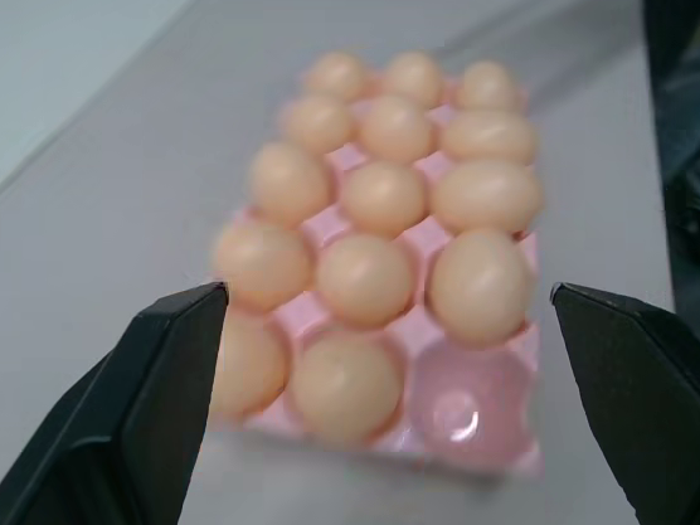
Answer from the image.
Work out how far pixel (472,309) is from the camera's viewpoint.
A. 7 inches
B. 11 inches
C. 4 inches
A

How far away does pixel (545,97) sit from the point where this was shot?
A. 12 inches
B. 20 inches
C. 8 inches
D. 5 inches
A

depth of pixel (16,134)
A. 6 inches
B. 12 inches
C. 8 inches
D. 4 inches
B

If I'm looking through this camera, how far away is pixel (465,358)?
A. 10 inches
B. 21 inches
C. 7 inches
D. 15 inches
C

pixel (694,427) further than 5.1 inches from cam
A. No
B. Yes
A

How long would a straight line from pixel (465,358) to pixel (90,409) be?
6 inches

